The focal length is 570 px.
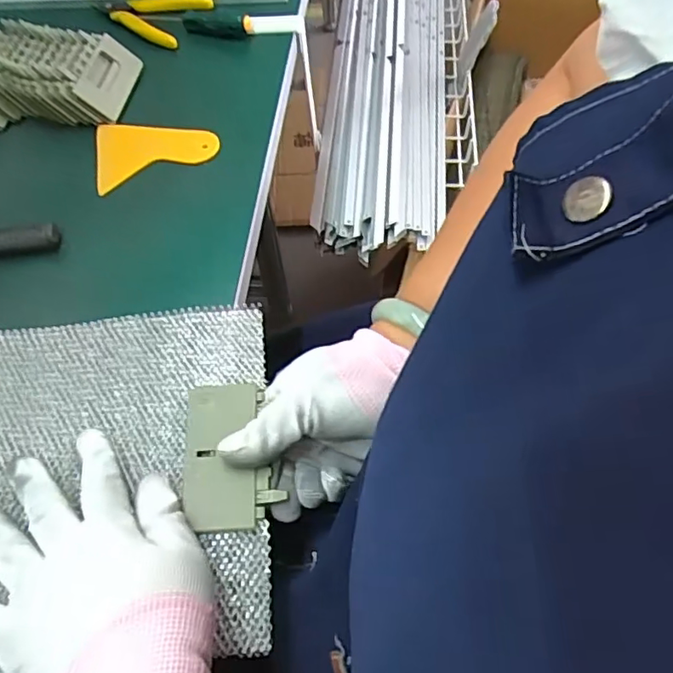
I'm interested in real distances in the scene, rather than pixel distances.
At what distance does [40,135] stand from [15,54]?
67mm

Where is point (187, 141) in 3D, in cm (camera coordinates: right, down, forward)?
(-12.4, -16.2, 46.9)

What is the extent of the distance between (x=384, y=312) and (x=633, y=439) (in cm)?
20.8

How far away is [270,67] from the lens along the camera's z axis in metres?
0.566

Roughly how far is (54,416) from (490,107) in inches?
35.31

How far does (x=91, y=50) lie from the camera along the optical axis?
491 millimetres

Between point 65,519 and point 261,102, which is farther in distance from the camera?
point 261,102

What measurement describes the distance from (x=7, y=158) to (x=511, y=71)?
840 mm

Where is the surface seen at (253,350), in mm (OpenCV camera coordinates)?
(-54, 9, 365)

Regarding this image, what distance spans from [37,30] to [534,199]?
0.499 metres

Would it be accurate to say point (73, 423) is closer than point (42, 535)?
No

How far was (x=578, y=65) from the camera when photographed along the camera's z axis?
1.021 ft

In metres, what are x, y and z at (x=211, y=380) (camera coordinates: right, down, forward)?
(-0.078, 0.028, 0.355)

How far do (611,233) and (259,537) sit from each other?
227 mm

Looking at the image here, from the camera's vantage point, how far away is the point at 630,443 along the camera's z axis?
0.420ft

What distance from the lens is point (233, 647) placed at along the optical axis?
0.277 m

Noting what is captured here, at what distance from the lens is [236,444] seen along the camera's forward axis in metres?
0.309

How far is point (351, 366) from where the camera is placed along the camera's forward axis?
0.313 metres

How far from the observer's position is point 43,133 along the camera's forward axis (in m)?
0.496

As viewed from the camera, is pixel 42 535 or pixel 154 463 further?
pixel 154 463

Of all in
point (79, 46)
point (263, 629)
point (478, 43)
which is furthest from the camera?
point (478, 43)

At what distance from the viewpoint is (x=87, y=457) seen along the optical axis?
31.1cm

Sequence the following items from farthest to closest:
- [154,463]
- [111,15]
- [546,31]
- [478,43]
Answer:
[546,31] → [478,43] → [111,15] → [154,463]
